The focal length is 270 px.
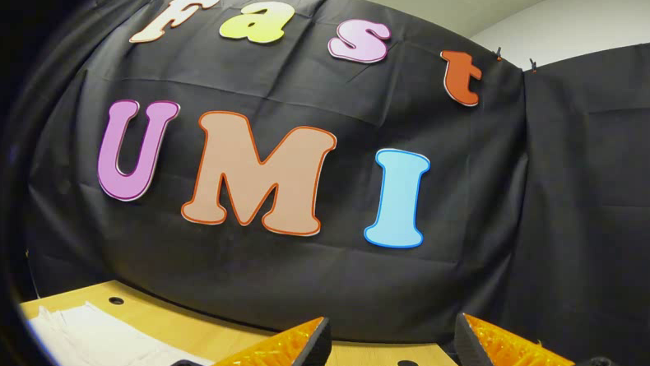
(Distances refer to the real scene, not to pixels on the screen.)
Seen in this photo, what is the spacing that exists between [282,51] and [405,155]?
0.470 meters

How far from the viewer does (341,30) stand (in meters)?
0.684

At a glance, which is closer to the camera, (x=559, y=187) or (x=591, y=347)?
(x=591, y=347)

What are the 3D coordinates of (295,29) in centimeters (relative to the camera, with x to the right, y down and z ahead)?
(-12.1, -51.6, 66.1)

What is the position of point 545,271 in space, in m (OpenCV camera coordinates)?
(0.686, 0.314, 0.575)

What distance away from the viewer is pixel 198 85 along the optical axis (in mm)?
591

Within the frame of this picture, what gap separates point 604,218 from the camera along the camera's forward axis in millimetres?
430

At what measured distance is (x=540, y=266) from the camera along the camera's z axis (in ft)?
1.949

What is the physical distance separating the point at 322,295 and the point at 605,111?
3.638ft

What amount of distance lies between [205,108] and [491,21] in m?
1.980

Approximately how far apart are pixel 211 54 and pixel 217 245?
0.569 meters

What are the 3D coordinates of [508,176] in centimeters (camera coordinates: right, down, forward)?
(60.9, -3.9, 72.8)

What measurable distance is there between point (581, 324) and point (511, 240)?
0.427 metres

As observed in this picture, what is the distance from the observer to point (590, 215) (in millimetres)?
480

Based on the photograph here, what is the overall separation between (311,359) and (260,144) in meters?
0.545

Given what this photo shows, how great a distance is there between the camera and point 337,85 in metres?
0.640

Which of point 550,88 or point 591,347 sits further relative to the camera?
point 550,88

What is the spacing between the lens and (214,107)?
0.588 meters

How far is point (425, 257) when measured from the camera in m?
0.635

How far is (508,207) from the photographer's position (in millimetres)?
711
